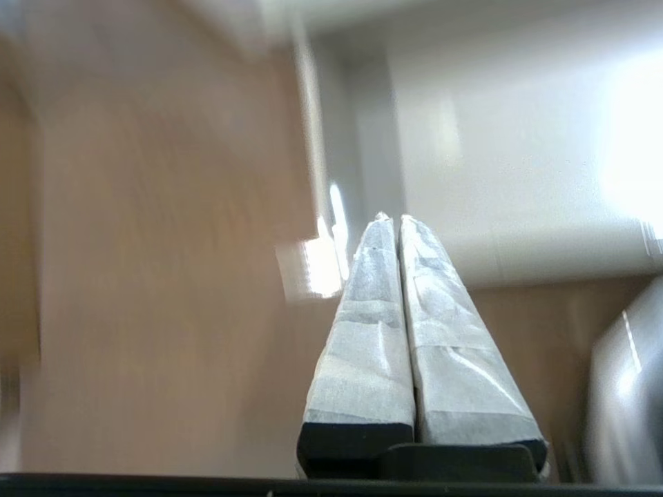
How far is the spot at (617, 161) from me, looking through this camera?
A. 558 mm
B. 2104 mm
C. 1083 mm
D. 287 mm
A.
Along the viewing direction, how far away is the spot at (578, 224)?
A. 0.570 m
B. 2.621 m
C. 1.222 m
A.
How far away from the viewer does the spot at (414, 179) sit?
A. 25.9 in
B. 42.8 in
A.
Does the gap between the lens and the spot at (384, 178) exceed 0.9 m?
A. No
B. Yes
A.
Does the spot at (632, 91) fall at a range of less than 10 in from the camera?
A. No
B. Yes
A.
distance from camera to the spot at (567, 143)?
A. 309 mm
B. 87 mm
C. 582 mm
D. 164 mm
C.
